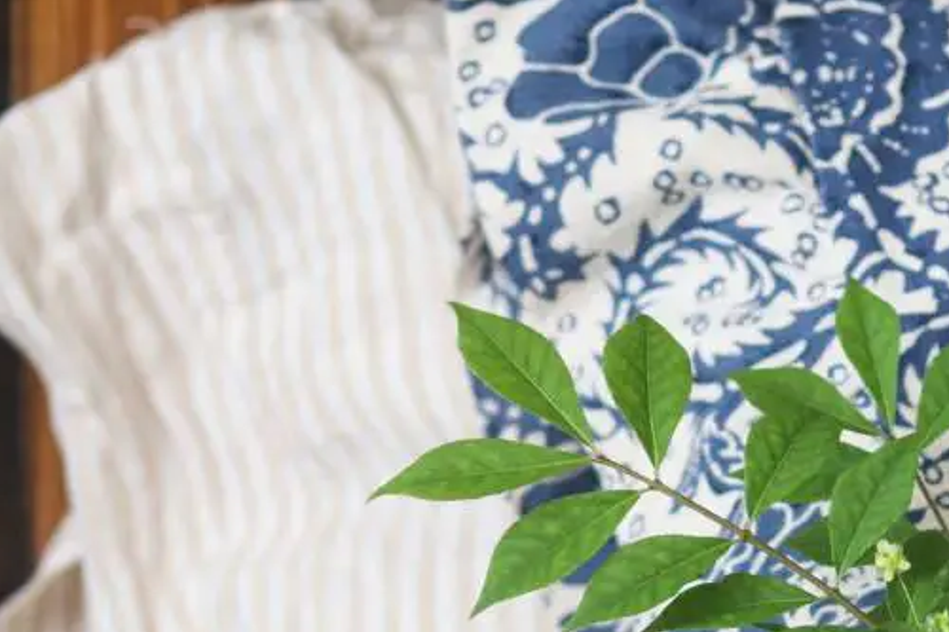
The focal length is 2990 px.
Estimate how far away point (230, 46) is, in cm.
146.7
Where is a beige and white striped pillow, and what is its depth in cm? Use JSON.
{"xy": [232, 515], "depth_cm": 149.6}
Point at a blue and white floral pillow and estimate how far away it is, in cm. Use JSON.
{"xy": [896, 196], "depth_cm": 131.6}
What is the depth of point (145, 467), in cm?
151.3
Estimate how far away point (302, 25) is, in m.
1.486
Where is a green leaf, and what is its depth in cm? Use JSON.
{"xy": [479, 471], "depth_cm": 106.1}
